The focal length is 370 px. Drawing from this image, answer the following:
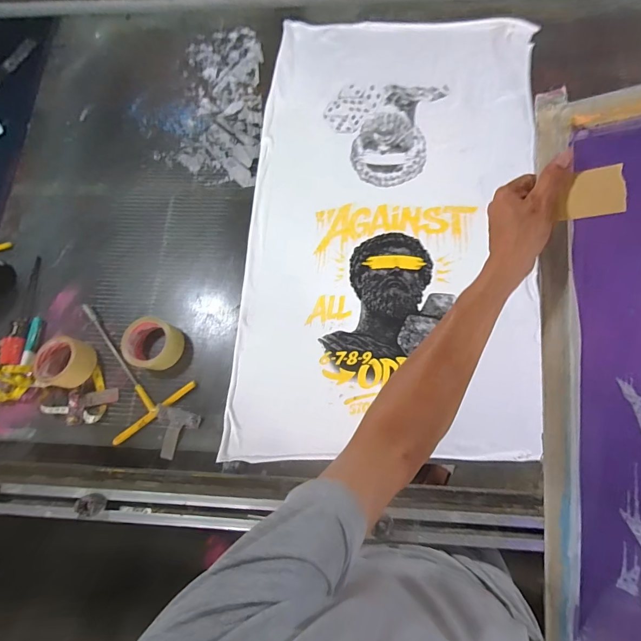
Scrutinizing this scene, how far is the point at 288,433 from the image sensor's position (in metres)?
0.68

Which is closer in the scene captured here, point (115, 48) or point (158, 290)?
point (158, 290)

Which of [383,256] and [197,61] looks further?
[197,61]

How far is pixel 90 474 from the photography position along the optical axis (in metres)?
0.69

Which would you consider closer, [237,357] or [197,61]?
[237,357]

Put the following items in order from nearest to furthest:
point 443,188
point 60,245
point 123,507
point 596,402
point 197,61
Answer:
point 596,402, point 123,507, point 443,188, point 60,245, point 197,61

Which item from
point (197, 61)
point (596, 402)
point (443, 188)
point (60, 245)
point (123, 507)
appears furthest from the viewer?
point (197, 61)

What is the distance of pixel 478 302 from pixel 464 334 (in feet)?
0.12

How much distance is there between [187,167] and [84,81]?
1.195 ft

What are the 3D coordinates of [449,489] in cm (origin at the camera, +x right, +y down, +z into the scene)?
(23.0, 29.8, 62.3)

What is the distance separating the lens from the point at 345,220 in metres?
0.77

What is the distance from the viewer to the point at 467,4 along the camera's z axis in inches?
36.71

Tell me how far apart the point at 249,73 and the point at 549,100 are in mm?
761

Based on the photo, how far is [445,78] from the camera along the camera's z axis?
0.82 meters

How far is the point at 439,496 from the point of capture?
623 mm

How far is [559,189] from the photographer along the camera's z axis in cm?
36.8

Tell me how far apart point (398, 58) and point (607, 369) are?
0.82 meters

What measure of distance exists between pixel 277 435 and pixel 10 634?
1.23 m

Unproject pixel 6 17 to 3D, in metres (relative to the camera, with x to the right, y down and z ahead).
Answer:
(-0.771, -0.752, 1.016)

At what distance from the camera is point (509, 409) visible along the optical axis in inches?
24.25

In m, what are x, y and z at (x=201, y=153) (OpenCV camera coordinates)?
(-0.261, -0.374, 0.867)

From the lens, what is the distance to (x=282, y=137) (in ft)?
2.76

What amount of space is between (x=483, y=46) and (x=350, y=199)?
476 mm
